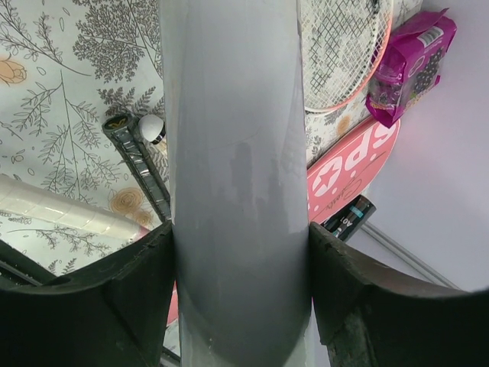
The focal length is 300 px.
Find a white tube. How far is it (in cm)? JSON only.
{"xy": [23, 199], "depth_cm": 23.0}
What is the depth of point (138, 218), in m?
0.38
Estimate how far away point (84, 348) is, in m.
0.06
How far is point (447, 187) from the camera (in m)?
0.70
